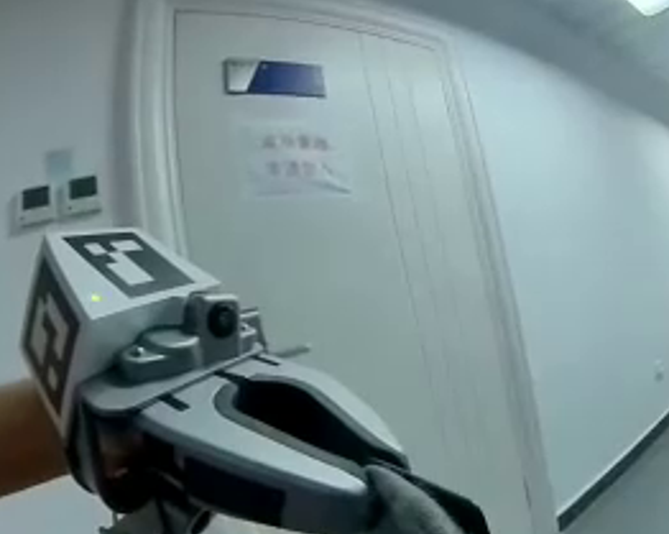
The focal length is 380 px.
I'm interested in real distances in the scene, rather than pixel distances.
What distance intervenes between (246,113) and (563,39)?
1.785m

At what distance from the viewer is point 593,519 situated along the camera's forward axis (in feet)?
3.608

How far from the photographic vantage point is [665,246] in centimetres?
185.9

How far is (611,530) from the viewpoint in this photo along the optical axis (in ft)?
3.252

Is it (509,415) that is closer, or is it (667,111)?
(509,415)

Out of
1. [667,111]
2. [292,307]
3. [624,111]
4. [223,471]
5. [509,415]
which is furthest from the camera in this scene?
[667,111]

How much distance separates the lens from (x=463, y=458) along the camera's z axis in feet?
3.506

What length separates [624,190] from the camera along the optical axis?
1745mm

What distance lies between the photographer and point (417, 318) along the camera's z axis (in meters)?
1.124

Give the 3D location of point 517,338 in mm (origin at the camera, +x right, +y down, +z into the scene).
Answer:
(620, 234, 1208)

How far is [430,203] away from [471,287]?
1.001ft

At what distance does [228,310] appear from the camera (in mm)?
207

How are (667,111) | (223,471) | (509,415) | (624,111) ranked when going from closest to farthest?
(223,471)
(509,415)
(624,111)
(667,111)

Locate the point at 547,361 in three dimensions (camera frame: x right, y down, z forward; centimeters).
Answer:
(80.4, 34.5, 128.4)

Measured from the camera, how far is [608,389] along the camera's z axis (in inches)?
55.09

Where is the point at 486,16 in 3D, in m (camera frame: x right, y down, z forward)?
(0.583, -1.151, 1.559)

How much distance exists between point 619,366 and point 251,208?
1717 mm

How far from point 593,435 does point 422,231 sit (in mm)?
1198

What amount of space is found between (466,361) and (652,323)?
1428 mm

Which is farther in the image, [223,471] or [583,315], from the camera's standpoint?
[583,315]

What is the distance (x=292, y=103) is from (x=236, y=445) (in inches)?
44.50

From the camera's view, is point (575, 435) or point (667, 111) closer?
point (575, 435)

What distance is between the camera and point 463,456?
3.513 ft
